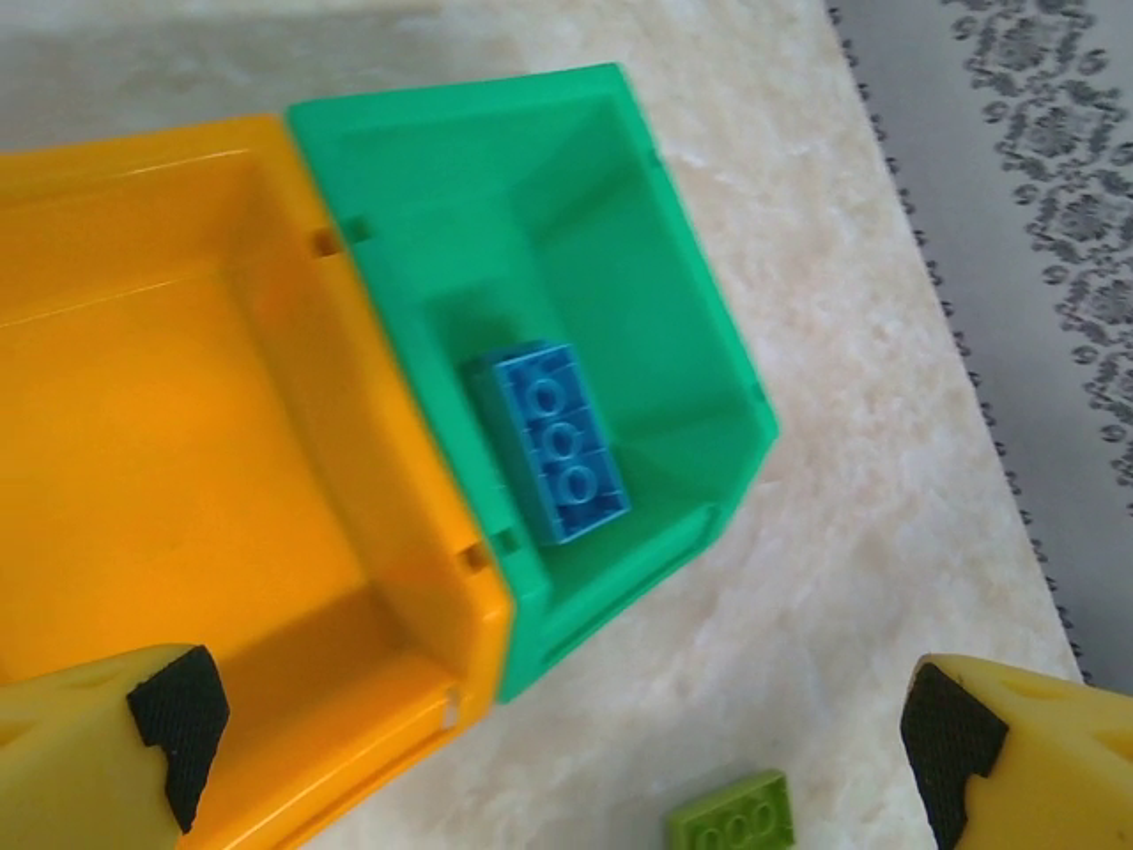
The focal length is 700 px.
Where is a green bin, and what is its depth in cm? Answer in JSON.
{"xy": [673, 301], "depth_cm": 25.2}
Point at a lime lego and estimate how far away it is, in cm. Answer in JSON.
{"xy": [735, 820], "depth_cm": 29.9}
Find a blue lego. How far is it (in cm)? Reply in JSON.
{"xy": [551, 441], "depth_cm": 24.5}
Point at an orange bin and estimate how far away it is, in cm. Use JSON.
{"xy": [161, 445], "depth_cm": 21.3}
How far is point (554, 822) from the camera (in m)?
0.27
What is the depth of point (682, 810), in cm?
29.1
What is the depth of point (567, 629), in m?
0.24
